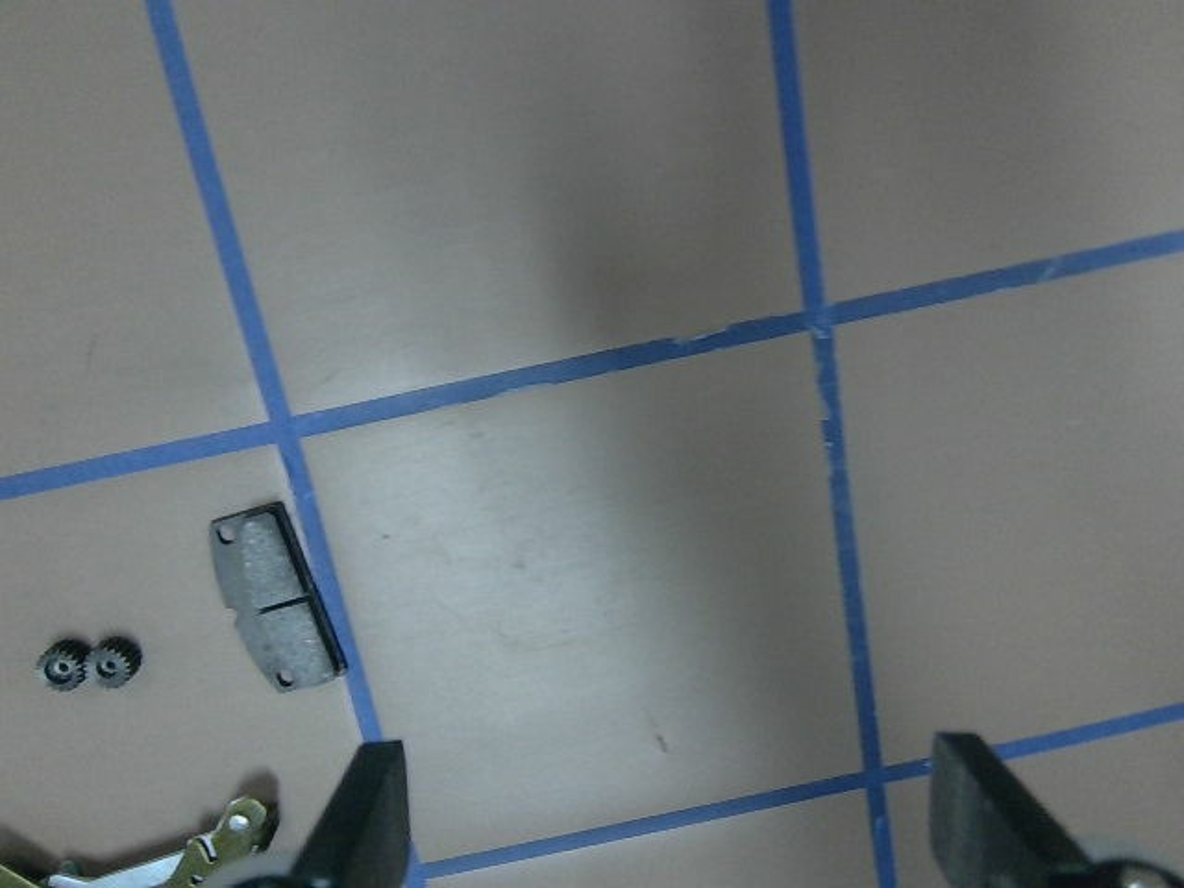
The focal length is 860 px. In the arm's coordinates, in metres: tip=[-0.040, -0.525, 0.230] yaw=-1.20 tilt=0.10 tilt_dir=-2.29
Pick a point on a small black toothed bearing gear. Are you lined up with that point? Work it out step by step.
Small black toothed bearing gear: pixel (117, 657)
Where the gripper would land: (602, 468)
Gap right in the picture ≈ -0.225 m
Gap up in the picture ≈ -0.081 m
Picture right, in the arm's axes = (cos(yaw), sin(yaw)) = (cos(-1.20), sin(-1.20)) = (0.362, -0.932)
Picture up, in the arm's axes = (-sin(yaw), cos(yaw)) = (0.932, 0.362)
Move = gap right × picture right + gap up × picture up = -0.225 × (0.362, -0.932) + (-0.081) × (0.932, 0.362) = (-0.157, 0.180) m
Target = tip + move = (-0.040, -0.525) + (-0.157, 0.180) = (-0.197, -0.345) m
Distance to move = √((-0.157)² + 0.180²) = 0.239 m
Lined up (within 0.02 m)? 0.239 ≥ 0.02, so no
